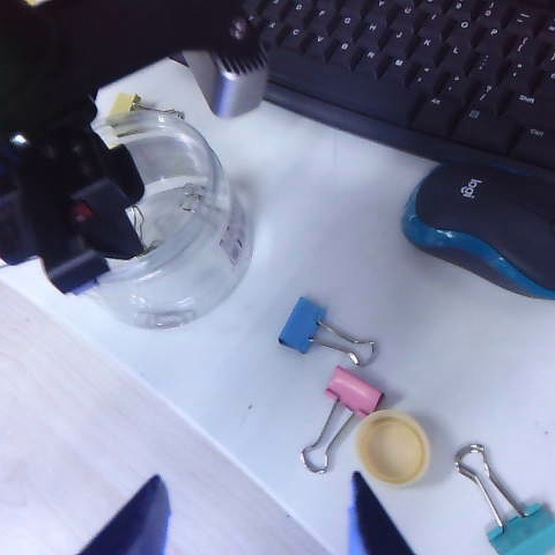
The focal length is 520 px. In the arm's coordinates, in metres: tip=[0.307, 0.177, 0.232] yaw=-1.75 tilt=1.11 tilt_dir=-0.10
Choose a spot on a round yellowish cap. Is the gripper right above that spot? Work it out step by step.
Round yellowish cap: pixel (392, 442)
Going straight down, the gripper lands at: (347, 551)
Gap right in the image ≈ 0.022 m
Gap up in the image ≈ 0.044 m
Image right, in the arm's axes = (cos(yaw), sin(yaw)) = (cos(-1.75), sin(-1.75)) = (-0.178, -0.984)
Image up, in the arm's axes = (-sin(yaw), cos(yaw)) = (0.984, -0.178)
Move = gap right × image right + gap up × image up = 0.022 × (-0.178, -0.984) + 0.044 × (0.984, -0.178) = (0.039, -0.029) m
Target = tip + move = (0.307, 0.177) + (0.039, -0.029) = (0.346, 0.148) m
Length of the move = √(0.039² + (-0.029)²) = 0.049 m
Lined up (within 0.02 m)? 0.049 ≥ 0.02, so no
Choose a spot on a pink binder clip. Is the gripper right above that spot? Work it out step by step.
Pink binder clip: pixel (348, 390)
Going straight down, the gripper lands at: (347, 551)
Gap right in the image ≈ 0.003 m
Gap up in the image ≈ 0.068 m
Image right, in the arm's axes = (cos(yaw), sin(yaw)) = (cos(-1.75), sin(-1.75)) = (-0.178, -0.984)
Image up, in the arm's axes = (-sin(yaw), cos(yaw)) = (0.984, -0.178)
Move = gap right × image right + gap up × image up = 0.003 × (-0.178, -0.984) + 0.068 × (0.984, -0.178) = (0.066, -0.015) m
Target = tip + move = (0.307, 0.177) + (0.066, -0.015) = (0.373, 0.162) m
Length of the move = √(0.066² + (-0.015)²) = 0.068 m
Lined up (within 0.02 m)? 0.068 ≥ 0.02, so no
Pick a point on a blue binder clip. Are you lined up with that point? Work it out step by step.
Blue binder clip: pixel (305, 320)
Going straight down, the gripper lands at: (347, 551)
Gap right in the image ≈ -0.019 m
Gap up in the image ≈ 0.104 m
Image right, in the arm's axes = (cos(yaw), sin(yaw)) = (cos(-1.75), sin(-1.75)) = (-0.178, -0.984)
Image up, in the arm's axes = (-sin(yaw), cos(yaw)) = (0.984, -0.178)
Move = gap right × image right + gap up × image up = -0.019 × (-0.178, -0.984) + 0.104 × (0.984, -0.178) = (0.106, 0.000) m
Target = tip + move = (0.307, 0.177) + (0.106, 0.000) = (0.413, 0.177) m
Length of the move = √(0.106² + 0.000²) = 0.106 m
Lined up (within 0.02 m)? 0.106 ≥ 0.02, so no
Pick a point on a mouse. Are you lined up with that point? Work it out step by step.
Mouse: pixel (513, 228)
Going straight down, the gripper lands at: (347, 551)
Gap right in the image ≈ 0.085 m
Gap up in the image ≈ 0.133 m
Image right, in the arm's axes = (cos(yaw), sin(yaw)) = (cos(-1.75), sin(-1.75)) = (-0.178, -0.984)
Image up, in the arm's axes = (-sin(yaw), cos(yaw)) = (0.984, -0.178)
Move = gap right × image right + gap up × image up = 0.085 × (-0.178, -0.984) + 0.133 × (0.984, -0.178) = (0.116, -0.107) m
Target = tip + move = (0.307, 0.177) + (0.116, -0.107) = (0.423, 0.070) m
Length of the move = √(0.116² + (-0.107)²) = 0.158 m
Lined up (within 0.02 m)? 0.158 ≥ 0.02, so no
